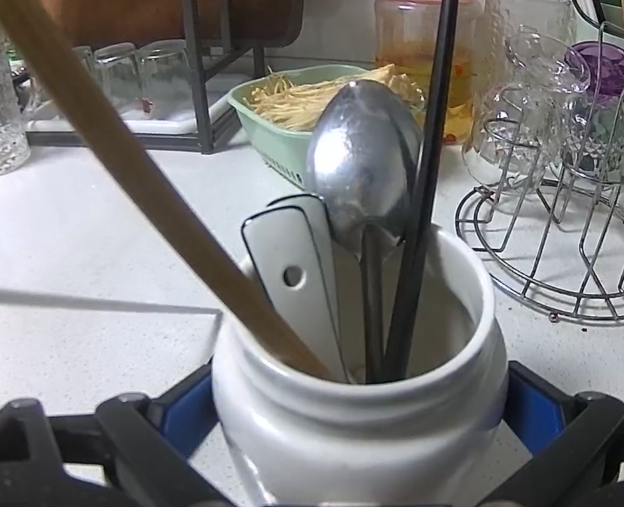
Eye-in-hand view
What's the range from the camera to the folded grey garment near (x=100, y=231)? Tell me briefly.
I can't see the folded grey garment here.

Point to a white-handled utensil, then give the depth in cm.
(x=293, y=281), 12.2 cm

Who's farther from the camera here, the spot at (x=50, y=128) or the metal spoon near (x=364, y=161)? Use a full sentence.
Looking at the spot at (x=50, y=128) and the metal spoon near (x=364, y=161), the one further back is the spot at (x=50, y=128).

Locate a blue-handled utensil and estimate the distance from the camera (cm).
I'd need a view that shows the blue-handled utensil, and this one doesn't.

